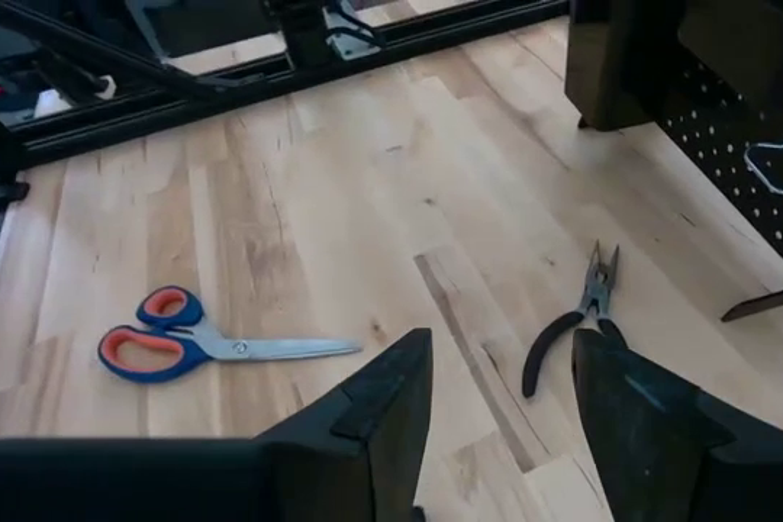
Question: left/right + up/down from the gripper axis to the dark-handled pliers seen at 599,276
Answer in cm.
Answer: right by 10.2 / down by 8.7

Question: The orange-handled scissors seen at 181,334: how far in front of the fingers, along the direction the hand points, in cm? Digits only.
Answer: 22.2

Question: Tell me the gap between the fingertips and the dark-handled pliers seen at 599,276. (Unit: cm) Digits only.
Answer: 28.6

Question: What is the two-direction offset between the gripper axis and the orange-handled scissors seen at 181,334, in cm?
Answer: left by 22.6 / down by 12.3

